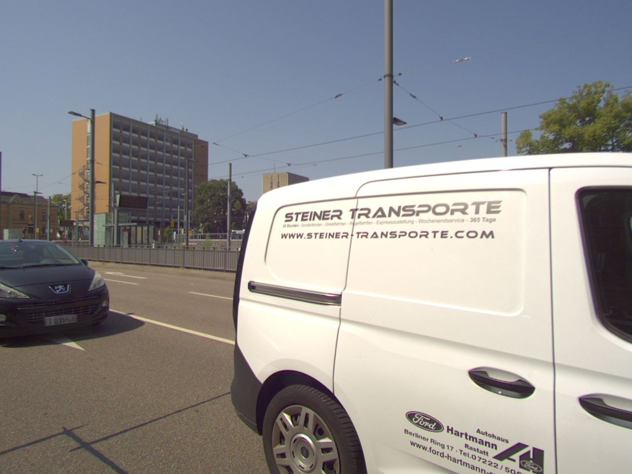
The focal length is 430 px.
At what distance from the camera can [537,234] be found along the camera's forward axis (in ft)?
5.25

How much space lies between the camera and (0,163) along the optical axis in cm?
3777

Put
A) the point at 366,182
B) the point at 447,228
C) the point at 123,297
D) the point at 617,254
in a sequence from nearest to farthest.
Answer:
1. the point at 617,254
2. the point at 447,228
3. the point at 366,182
4. the point at 123,297

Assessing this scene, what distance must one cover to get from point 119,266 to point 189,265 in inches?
233

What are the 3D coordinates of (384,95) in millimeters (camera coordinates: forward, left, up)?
(2161, -341, 690)

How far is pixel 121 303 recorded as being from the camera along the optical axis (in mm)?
9351

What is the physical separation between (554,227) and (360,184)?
3.08 feet

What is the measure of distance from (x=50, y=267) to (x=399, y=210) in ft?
20.2

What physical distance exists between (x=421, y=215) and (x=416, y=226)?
0.17 ft

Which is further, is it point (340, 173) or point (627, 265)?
point (340, 173)

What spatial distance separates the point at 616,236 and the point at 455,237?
523 millimetres

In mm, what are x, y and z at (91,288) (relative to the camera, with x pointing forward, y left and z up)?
(6423, 3400, -766)

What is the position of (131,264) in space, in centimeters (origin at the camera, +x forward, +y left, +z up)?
(2144, 931, -136)

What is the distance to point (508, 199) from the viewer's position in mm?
1717

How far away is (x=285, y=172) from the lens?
2.57 metres

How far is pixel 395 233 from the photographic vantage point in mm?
1971

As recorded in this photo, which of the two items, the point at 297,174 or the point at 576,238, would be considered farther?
the point at 297,174

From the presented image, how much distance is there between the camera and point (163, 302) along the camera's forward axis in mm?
9710

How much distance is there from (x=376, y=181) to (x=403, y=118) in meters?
0.32

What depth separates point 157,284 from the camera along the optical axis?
14.0 meters

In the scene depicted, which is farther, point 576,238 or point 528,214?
point 528,214

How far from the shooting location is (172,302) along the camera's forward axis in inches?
386

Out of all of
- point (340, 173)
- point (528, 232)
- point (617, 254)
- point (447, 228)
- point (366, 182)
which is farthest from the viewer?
point (340, 173)
